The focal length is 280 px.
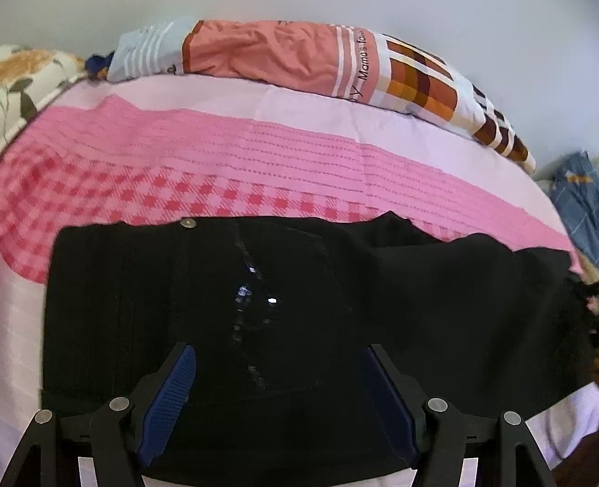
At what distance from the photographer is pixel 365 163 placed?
35.8 centimetres

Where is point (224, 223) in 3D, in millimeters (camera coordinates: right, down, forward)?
(-53, -15, 198)

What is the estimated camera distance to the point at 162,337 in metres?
0.148

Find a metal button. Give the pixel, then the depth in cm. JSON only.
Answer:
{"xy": [187, 222], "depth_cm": 18.6}

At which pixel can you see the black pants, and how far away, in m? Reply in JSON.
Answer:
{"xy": [230, 310], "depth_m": 0.171}

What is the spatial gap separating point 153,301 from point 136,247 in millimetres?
39

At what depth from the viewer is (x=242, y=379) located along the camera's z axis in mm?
157

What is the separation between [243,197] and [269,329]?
0.470 feet

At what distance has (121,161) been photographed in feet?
0.884

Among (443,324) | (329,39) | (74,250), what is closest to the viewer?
(74,250)

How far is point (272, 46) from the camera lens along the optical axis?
1.331ft

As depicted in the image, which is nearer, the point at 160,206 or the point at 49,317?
the point at 49,317

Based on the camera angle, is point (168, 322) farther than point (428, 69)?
No

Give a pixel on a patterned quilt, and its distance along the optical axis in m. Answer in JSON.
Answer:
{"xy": [322, 61], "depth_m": 0.425}

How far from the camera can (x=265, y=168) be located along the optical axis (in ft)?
1.001

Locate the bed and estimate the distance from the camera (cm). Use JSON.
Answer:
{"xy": [230, 153], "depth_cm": 30.9}

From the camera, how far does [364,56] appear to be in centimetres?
42.5

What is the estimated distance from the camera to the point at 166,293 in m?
0.157

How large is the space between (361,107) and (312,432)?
50.0 cm

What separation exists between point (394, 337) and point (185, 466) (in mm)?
174

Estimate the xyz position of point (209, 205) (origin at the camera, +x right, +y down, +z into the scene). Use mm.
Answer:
(-84, -37, 257)
